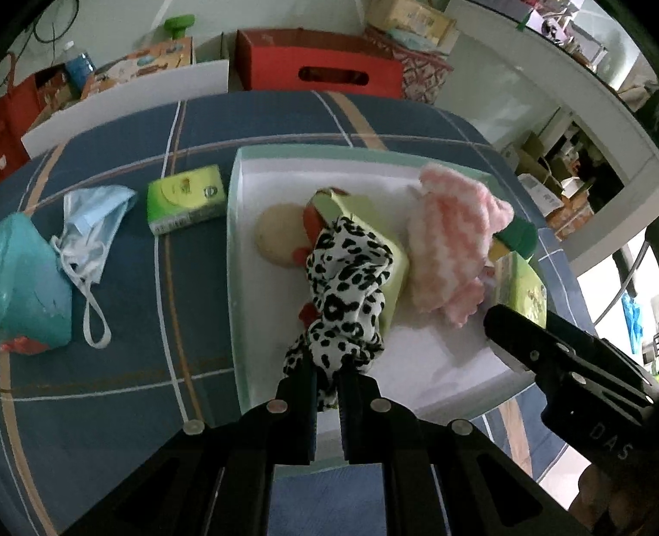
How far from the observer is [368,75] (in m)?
0.437

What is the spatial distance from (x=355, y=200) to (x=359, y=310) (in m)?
0.111

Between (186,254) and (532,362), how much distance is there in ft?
0.714

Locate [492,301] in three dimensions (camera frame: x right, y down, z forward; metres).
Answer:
(0.094, 0.018, 0.132)

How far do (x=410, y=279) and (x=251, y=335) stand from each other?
0.360ft

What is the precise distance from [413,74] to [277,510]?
0.795 meters

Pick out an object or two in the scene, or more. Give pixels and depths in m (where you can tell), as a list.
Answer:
- black-and-white leopard scrunchie (346, 301): 0.105 m
- blue face mask (94, 224)
- red box (316, 68): 0.396 m
- white board (122, 107)
- white tray (277, 193): 0.212 m
- blue plaid cloth (109, 401): 0.111 m

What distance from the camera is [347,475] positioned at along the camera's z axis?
12.7 centimetres

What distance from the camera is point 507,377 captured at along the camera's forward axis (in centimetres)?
18.2

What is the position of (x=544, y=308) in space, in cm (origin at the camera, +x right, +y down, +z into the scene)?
(13.9, 2.3, 12.9)

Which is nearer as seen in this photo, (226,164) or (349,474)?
(349,474)

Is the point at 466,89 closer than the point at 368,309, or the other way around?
the point at 368,309

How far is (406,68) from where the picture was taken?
0.494 metres

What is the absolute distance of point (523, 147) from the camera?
1180 mm

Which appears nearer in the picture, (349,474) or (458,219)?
(349,474)

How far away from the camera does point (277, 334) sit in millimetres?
160

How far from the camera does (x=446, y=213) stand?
0.182 m

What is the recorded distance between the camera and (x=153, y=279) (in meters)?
0.158
